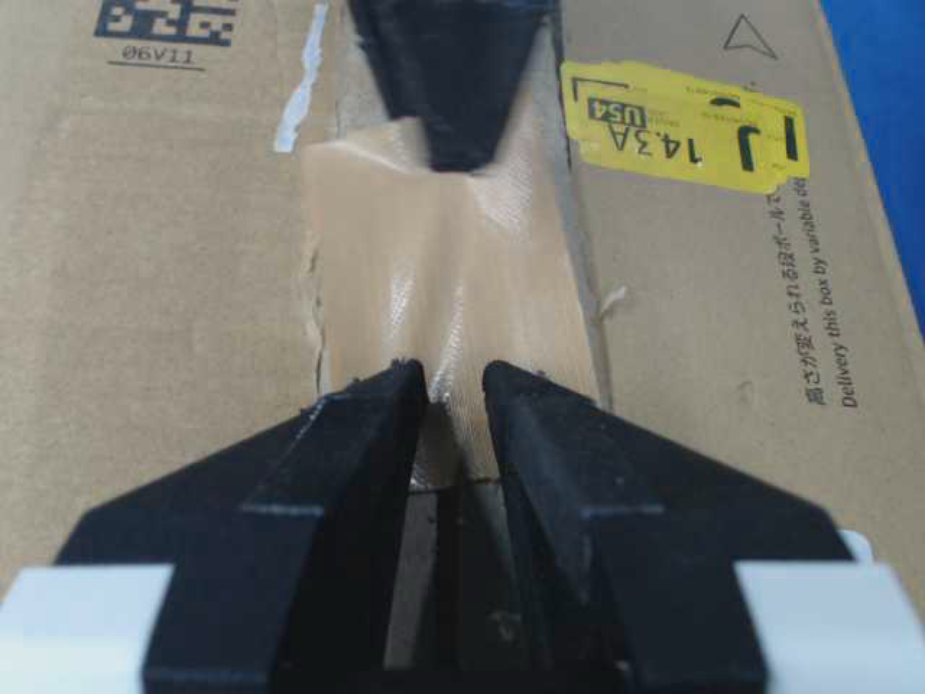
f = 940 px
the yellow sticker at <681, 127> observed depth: 22 centimetres.
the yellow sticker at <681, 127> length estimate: 6 centimetres.
